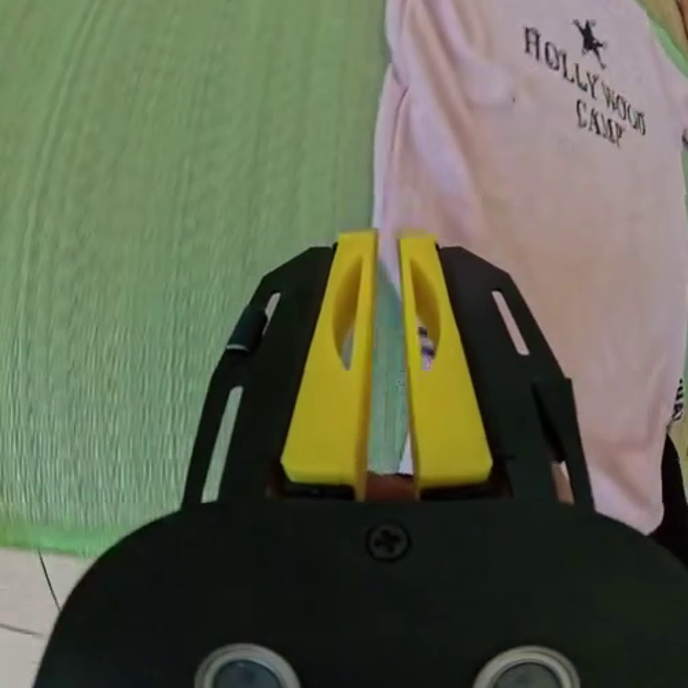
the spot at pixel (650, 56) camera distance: 43.9 centimeters.
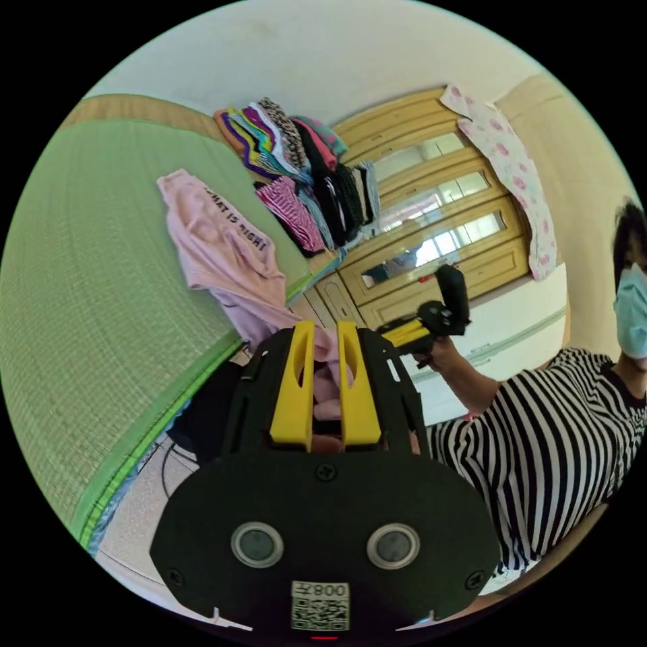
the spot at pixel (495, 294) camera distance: 151.3 centimeters.
